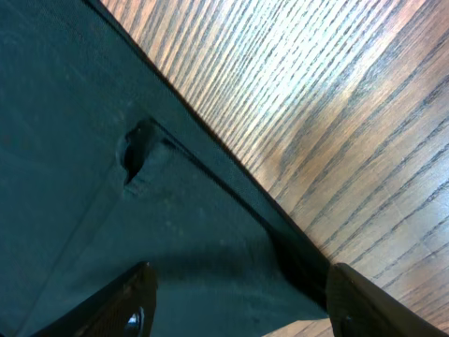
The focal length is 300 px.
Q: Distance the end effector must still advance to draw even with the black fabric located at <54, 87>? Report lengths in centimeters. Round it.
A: That'd be 12 cm.
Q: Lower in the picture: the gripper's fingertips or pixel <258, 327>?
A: In the picture, pixel <258, 327> appears lower than the gripper's fingertips.
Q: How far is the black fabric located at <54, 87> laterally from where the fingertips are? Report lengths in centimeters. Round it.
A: Something like 12 cm to the left.
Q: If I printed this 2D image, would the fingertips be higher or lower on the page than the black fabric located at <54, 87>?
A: In the 2D image, the fingertips appear lower than the black fabric located at <54, 87>.
